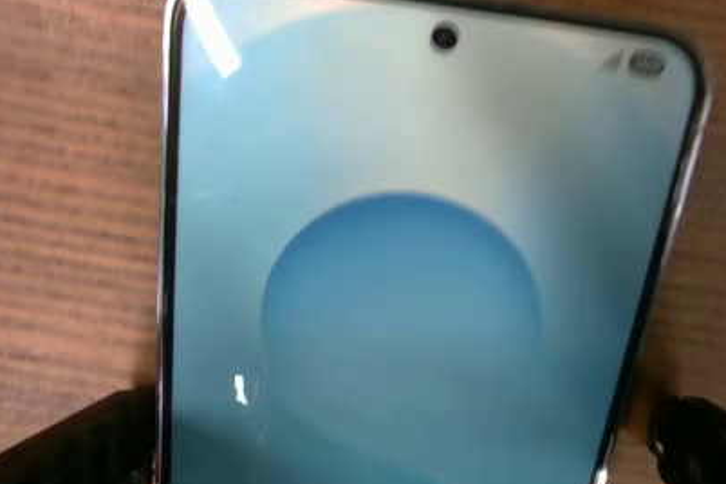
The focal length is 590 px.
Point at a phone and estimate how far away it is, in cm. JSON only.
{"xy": [434, 143], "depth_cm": 8.1}
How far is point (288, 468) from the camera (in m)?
0.09
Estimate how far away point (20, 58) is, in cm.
8.1
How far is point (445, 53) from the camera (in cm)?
7.8
